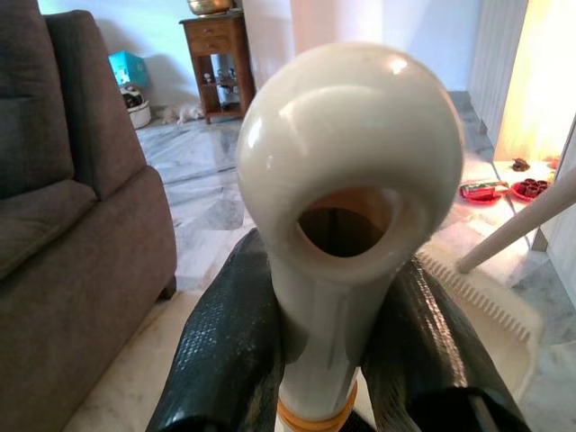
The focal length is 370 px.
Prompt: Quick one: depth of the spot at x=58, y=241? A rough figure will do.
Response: I'd say 31 inches.

